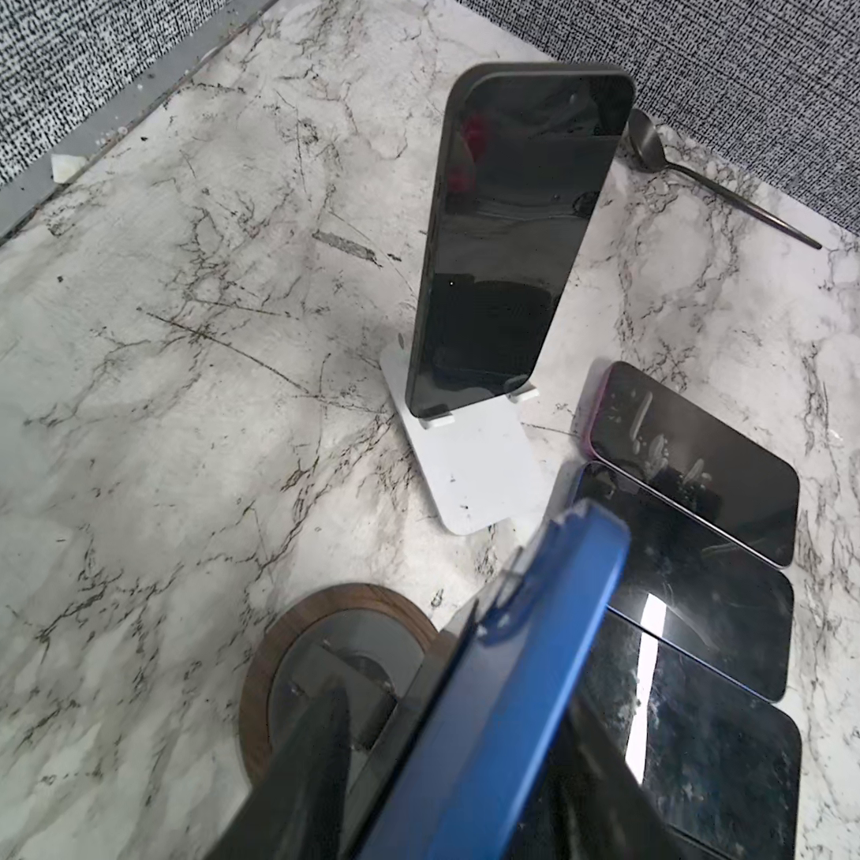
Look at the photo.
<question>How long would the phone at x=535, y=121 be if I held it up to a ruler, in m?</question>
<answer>around 0.143 metres</answer>
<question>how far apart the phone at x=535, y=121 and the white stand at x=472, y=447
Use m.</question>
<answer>around 0.166 metres</answer>
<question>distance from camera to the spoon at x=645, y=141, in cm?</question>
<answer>around 43.8 centimetres</answer>
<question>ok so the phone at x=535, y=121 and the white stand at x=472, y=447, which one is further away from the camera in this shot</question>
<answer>the white stand</answer>
